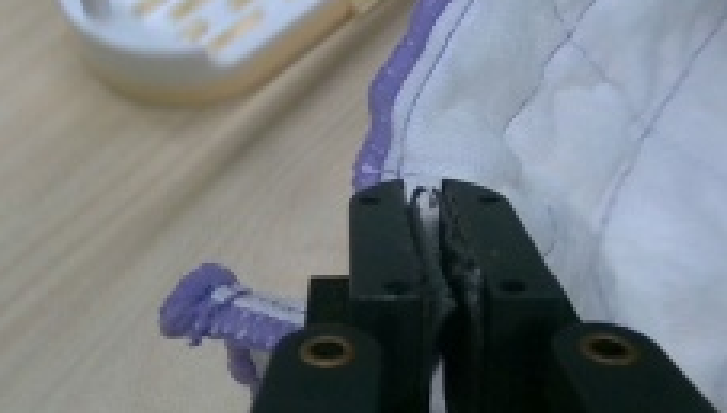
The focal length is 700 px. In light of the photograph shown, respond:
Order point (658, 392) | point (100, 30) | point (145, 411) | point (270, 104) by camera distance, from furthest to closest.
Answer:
point (270, 104)
point (100, 30)
point (145, 411)
point (658, 392)

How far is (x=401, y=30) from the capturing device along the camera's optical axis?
22.9 centimetres

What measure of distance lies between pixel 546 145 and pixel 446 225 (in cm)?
10.9

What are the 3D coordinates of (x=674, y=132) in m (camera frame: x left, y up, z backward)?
(-0.097, 0.023, -0.215)

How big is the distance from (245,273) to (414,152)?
6.8cm

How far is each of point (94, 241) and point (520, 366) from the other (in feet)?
0.464

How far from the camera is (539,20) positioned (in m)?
0.191

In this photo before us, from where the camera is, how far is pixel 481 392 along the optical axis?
0.078 meters

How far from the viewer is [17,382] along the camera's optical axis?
168mm

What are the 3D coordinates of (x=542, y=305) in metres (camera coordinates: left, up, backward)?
(-0.020, -0.011, -0.076)

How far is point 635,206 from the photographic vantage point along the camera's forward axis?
0.657 ft

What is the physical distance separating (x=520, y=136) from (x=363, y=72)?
0.057 metres

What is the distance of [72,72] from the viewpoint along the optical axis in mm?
212

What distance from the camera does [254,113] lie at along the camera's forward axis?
210mm

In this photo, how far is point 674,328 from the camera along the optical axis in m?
0.182

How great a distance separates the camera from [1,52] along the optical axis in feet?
0.699

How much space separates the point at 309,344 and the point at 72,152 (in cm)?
15.2

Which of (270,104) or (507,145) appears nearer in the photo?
(507,145)

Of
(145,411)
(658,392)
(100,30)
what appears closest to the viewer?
(658,392)

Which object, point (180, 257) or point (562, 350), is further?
point (180, 257)

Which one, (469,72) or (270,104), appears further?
(270,104)

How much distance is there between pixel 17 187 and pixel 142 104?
42 millimetres

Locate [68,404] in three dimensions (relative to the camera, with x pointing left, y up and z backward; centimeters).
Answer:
(7.0, -4.7, -16.7)
